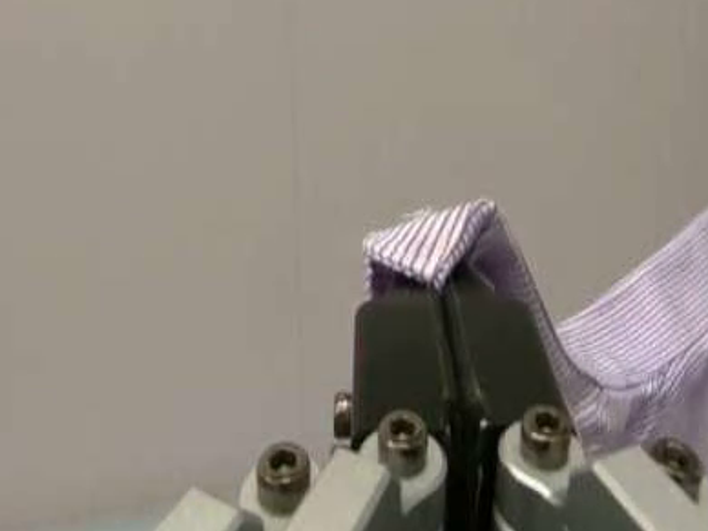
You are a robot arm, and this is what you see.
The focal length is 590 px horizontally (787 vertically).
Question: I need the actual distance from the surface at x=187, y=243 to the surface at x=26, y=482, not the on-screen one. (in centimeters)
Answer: 22.4 centimeters.

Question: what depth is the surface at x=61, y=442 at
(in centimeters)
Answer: 56.8 centimeters.

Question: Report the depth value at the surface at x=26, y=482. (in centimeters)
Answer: 55.9 centimeters.

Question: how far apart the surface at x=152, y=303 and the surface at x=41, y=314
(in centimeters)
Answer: 9.9 centimeters.

